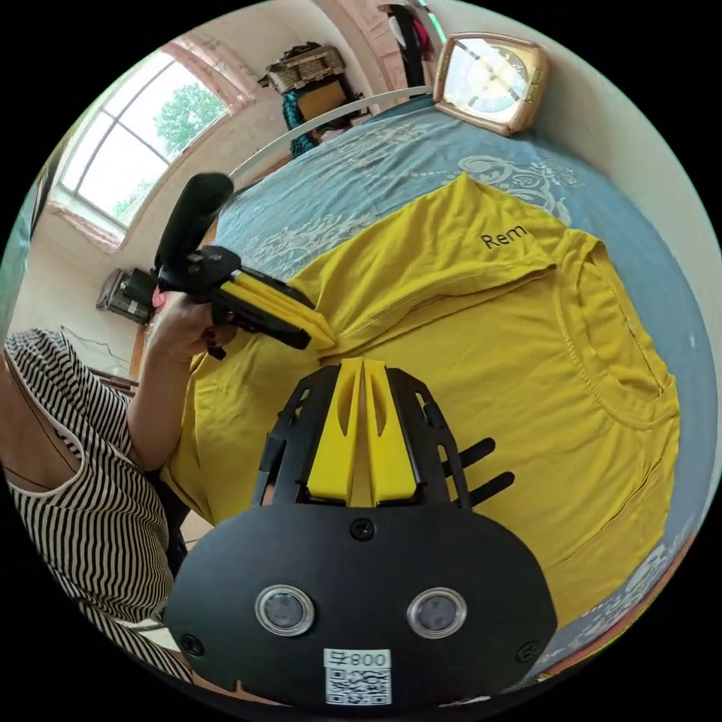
Along the camera's viewing axis, the spot at pixel (487, 483) is 16.5cm out.
From the spot at pixel (529, 399) to the spot at pixel (441, 217) it is 25.5cm.
The spot at pixel (469, 196) appears at a camera distance of 23.0cm.
The range from the camera to the spot at pixel (470, 190) is 23.1cm.
The additional distance from the camera to the spot at pixel (441, 217), beyond the spot at pixel (540, 352), is 6.5cm.
Measured point to point, the spot at pixel (470, 190) and the spot at pixel (469, 196) are 1.7cm apart.
The scene depth at the spot at pixel (506, 373) is 18.4cm.
The spot at pixel (540, 352) lies at a distance from the spot at pixel (506, 373) of about 4.7cm.
